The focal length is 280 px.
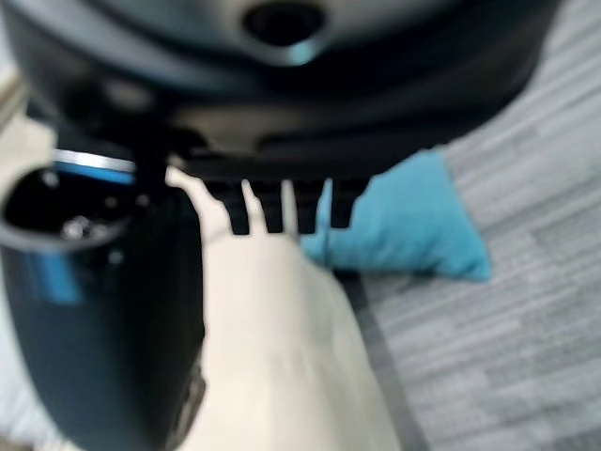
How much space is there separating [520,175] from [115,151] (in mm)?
729

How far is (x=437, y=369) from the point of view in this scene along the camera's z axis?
52.5cm

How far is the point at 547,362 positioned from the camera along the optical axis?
1.455 feet

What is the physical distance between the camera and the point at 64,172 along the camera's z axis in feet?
0.224

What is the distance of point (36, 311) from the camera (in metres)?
0.066

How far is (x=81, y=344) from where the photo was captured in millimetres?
72

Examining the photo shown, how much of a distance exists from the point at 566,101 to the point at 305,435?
2.639 ft

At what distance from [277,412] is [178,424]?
214 millimetres

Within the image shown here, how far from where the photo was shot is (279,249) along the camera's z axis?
1.473ft

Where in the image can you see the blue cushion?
(404, 226)

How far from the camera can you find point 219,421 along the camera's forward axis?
30.2 cm

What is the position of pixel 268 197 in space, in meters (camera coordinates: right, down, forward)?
(-0.012, -0.015, 0.111)

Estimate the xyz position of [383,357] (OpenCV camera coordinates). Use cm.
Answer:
(17.3, 25.2, 58.9)

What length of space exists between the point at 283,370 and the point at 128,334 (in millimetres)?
281

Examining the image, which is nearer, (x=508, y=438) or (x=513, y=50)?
(x=513, y=50)

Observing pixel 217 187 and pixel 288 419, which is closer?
pixel 217 187

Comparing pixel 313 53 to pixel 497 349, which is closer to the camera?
pixel 313 53

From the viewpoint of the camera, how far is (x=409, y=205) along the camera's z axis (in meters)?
0.545
